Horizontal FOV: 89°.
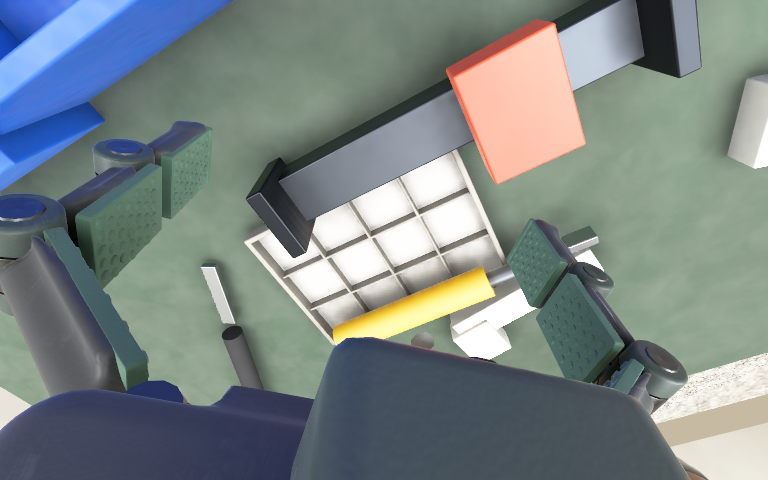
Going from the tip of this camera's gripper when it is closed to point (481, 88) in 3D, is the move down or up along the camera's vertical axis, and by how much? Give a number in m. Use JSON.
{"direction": "up", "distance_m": 0.086}

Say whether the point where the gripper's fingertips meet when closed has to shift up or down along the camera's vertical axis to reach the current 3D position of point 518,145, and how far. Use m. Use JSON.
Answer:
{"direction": "up", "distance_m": 0.052}

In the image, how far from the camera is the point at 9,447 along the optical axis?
38 millimetres

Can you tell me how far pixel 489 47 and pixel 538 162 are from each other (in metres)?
0.09

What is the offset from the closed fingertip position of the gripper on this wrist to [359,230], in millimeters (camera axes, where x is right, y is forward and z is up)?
(-22, 258, -7)

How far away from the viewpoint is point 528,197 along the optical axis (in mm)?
416

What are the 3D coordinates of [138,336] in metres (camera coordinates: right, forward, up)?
(-0.326, 0.522, -0.128)

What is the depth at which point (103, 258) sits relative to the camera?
10.1 cm

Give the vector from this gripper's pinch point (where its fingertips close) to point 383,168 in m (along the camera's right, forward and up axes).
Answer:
(0.004, 0.183, 0.047)

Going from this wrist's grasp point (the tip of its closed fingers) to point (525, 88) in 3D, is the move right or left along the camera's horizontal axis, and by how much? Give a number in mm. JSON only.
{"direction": "right", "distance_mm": 101}

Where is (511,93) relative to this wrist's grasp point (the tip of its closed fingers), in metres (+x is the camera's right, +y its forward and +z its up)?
(0.092, 0.098, 0.083)

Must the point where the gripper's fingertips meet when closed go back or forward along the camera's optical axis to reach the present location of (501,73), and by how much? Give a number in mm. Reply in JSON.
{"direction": "forward", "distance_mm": 91}

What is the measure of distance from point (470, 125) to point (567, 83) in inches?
2.70

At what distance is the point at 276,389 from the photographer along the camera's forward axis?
58.4cm

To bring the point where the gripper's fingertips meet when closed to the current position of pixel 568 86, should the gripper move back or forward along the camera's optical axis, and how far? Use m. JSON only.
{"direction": "forward", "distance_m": 0.095}

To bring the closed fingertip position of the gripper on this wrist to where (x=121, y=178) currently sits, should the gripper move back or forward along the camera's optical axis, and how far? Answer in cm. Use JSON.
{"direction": "back", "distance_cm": 6.3}

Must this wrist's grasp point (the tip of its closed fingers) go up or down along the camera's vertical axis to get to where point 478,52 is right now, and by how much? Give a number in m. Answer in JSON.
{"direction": "up", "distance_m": 0.116}

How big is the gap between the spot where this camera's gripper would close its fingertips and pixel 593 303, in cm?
9.3

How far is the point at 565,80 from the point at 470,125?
6.8 cm

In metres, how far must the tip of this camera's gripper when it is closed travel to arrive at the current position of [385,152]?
0.18
